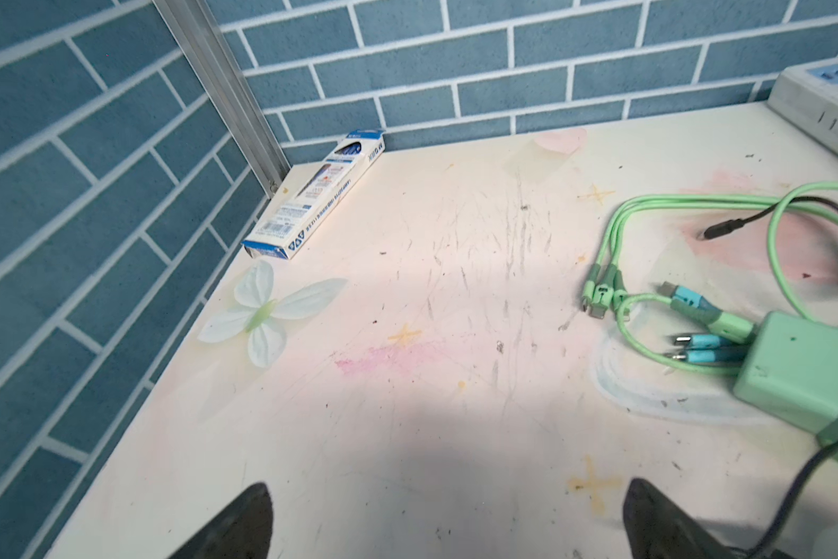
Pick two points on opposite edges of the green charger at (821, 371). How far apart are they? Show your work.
Real size ≈ 4.5 cm
Opposite edges: (804, 429), (834, 328)
Size in the image = √((834 − 804)² + (429 − 328)²) = 105 px
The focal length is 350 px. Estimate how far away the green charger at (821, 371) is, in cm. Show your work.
Distance from the camera = focal length × real size / size in the image = 350 × 4.5 / 105 = 15.0 cm
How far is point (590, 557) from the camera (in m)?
0.153
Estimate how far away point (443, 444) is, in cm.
19.5
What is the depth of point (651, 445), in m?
0.176
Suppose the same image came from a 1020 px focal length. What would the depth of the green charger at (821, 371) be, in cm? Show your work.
Distance from the camera = focal length × real size / size in the image = 1020 × 4.5 / 105 = 43.7 cm
